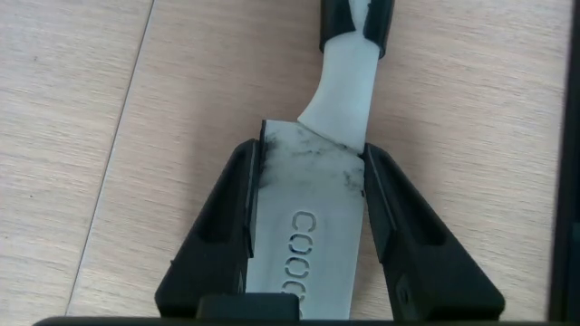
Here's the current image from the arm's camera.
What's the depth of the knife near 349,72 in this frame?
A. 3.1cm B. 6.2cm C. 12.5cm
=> C.
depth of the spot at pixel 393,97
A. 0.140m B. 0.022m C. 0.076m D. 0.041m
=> A.
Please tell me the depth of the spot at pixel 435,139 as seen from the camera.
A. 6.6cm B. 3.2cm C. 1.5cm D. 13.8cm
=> D.
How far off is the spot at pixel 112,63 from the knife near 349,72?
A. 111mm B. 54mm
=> A.
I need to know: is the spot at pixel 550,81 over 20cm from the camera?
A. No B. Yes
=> A.
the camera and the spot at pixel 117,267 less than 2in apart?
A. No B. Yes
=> A.
